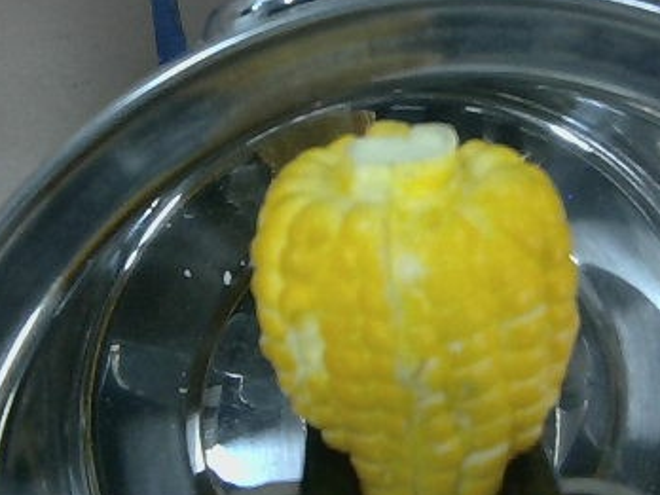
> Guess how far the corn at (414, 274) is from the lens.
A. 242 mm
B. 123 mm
B
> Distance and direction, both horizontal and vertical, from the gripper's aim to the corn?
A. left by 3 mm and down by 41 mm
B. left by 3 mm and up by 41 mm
B
